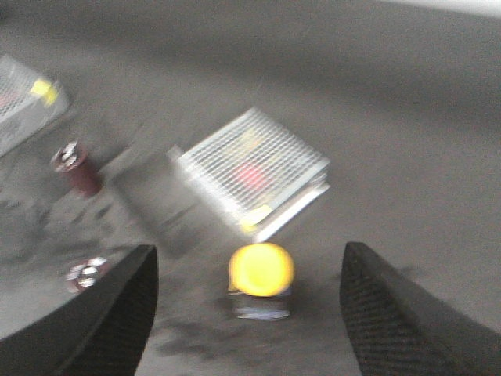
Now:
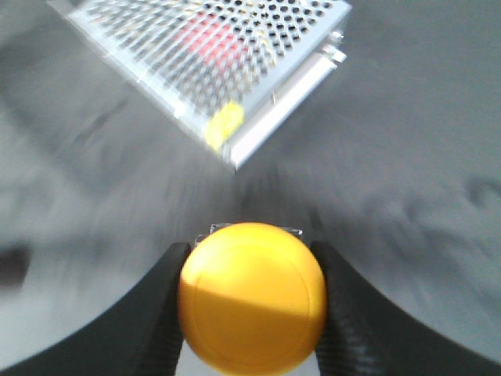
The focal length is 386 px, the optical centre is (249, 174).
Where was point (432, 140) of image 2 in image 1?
[384, 243]
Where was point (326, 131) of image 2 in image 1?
[314, 232]
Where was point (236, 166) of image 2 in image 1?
hidden
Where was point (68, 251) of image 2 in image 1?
hidden
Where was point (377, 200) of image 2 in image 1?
hidden
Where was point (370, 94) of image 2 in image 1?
[344, 210]
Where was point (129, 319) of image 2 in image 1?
on the gripper
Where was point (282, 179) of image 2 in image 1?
hidden
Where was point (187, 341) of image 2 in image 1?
on the gripper
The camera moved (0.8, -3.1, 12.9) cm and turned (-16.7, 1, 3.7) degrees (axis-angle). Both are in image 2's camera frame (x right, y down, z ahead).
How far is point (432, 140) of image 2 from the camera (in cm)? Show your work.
Match in image 1: (384, 243)
Lens distortion: small
With the camera's turn undone = (384, 243) rotated by (16.7, -1, -3.7) degrees = (376, 121)
Parallax in x = 376 - 432 = -56 px
Pixels from centre = 376 - 249 = 127 px
Depth = (focal length * move right - pixels from centre * move ahead) / parallax = (386 * 0.8 - 127 * 12.9) / (-56) = (308.8 - 1638.3) / (-56) = -1329.5 / (-56) = 23.7 cm
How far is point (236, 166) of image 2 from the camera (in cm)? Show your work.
Match in image 1: hidden, so can't triangulate
Depth by eye ≈ 24.3 cm
